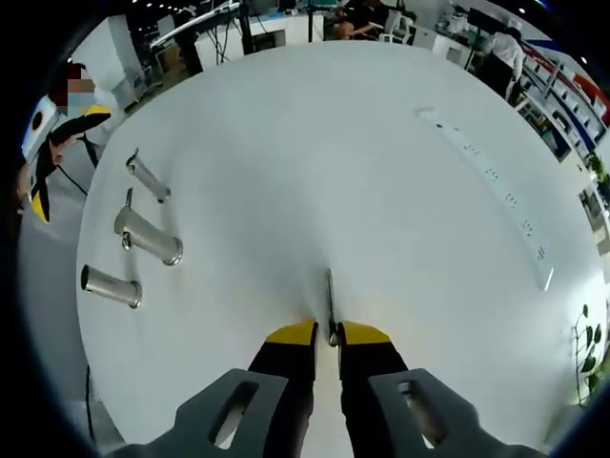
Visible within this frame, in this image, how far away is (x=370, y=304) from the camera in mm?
128

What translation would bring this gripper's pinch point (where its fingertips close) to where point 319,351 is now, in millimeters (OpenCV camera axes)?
(-3, 15, -10)

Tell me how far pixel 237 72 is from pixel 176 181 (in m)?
0.304

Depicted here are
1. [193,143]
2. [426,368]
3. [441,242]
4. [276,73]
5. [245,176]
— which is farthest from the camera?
[276,73]

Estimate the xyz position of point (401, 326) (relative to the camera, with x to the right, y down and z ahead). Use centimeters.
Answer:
(5.8, 6.5, 12.0)

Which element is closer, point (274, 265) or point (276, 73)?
point (274, 265)

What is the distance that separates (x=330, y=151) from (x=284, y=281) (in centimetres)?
12.7

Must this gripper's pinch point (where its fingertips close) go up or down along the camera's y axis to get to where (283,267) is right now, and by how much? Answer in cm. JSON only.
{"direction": "up", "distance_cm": 3.7}

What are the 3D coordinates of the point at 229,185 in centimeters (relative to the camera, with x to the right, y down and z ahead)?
(-8.0, -4.3, 16.8)

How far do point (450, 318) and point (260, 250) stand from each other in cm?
15.4

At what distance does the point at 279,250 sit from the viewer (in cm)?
14.4

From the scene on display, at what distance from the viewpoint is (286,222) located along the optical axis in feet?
0.500

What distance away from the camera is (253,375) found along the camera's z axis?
0.058 m

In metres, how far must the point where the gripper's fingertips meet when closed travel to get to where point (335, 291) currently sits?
0.025

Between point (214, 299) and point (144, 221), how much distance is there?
77mm

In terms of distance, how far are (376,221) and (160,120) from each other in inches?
15.44

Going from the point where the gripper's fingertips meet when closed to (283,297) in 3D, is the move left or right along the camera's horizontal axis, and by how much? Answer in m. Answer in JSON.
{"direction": "left", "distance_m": 0.027}

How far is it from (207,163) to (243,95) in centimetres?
14.7

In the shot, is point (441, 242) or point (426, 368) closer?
point (426, 368)

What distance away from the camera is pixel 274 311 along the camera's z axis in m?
0.126

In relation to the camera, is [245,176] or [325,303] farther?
[245,176]

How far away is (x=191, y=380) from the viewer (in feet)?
0.329

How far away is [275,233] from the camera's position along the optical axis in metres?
0.149

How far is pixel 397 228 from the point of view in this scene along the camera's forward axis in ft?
0.493

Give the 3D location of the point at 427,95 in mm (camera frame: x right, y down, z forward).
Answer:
(191, -238, 253)

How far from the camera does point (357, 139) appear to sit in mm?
191

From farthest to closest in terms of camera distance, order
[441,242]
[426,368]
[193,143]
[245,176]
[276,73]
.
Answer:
1. [276,73]
2. [193,143]
3. [245,176]
4. [441,242]
5. [426,368]
